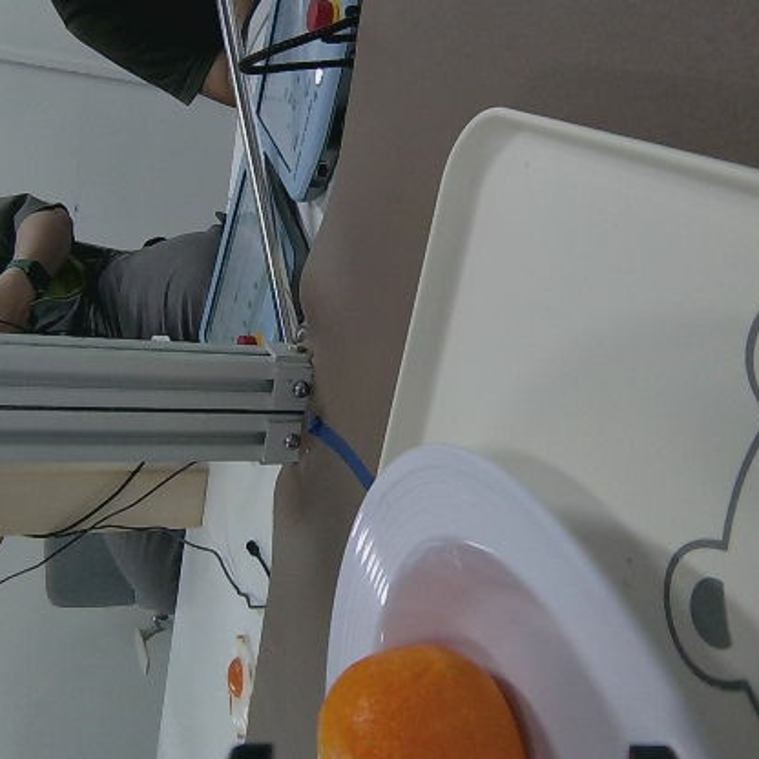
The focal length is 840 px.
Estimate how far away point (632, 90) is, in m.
0.25
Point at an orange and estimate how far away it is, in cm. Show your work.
Position in the image: (407, 703)
Edges: (325, 701), (506, 701)
Size in pixels = 506 − 325 = 181 px
True size ≈ 5.8 cm
Depth = focal length × true size ÷ size in pixels = 840 × 5.8 ÷ 181 = 26.9 cm
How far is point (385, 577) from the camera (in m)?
0.32
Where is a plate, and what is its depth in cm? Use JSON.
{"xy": [502, 595], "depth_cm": 26.3}
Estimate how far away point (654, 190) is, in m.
0.24
